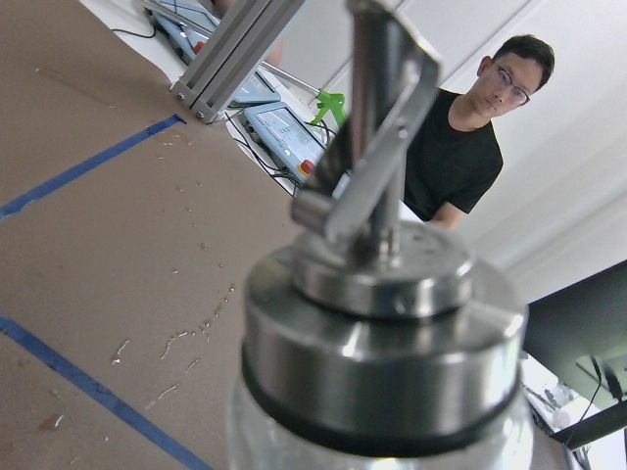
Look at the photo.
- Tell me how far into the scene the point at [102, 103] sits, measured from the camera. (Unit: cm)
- ~47 cm
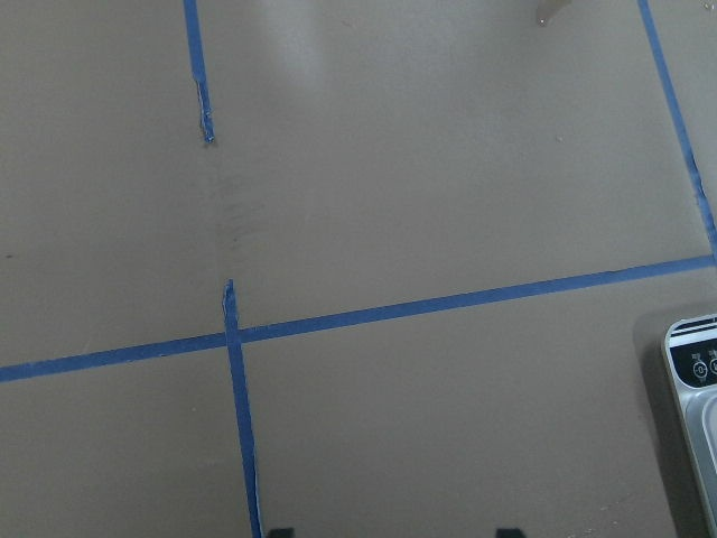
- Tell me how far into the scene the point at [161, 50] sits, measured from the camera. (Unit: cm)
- ~41 cm
